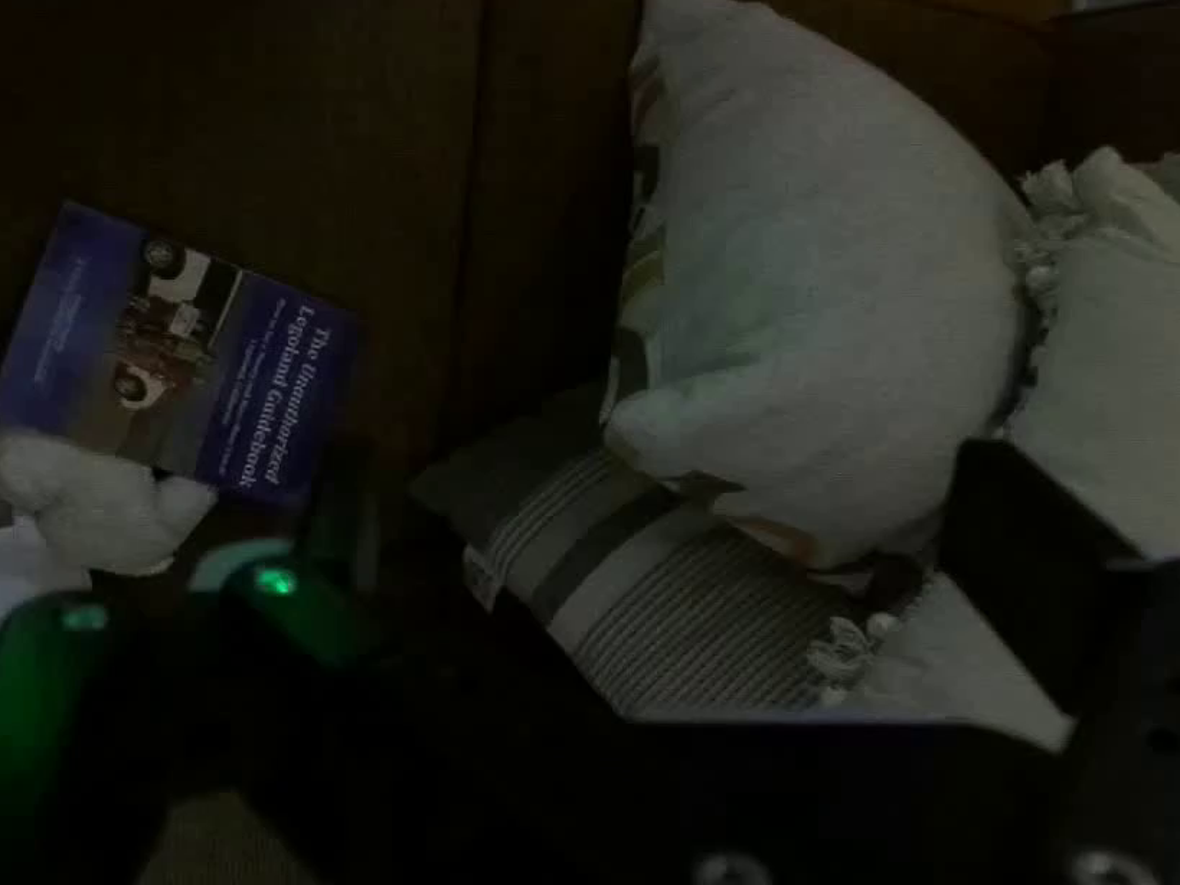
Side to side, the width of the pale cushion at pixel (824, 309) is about 24.3 cm.
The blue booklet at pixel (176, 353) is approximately 15.2 cm in width.
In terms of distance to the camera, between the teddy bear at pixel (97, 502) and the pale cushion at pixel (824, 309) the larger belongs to the teddy bear.
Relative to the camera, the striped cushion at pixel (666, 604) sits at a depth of 72.1 cm.
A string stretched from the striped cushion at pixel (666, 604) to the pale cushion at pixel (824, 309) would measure 23.6 cm.
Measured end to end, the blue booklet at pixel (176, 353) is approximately 23.2 cm.
